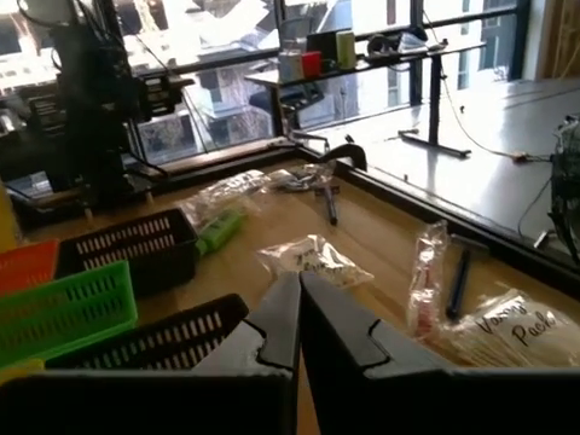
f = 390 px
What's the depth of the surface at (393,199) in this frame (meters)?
0.557 meters
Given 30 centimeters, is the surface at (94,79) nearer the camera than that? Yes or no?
no
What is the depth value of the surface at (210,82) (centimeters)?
341.5 centimeters
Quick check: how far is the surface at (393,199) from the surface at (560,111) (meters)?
4.092 meters
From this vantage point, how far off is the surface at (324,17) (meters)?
3.684 meters
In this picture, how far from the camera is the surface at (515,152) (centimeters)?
299.4 centimeters
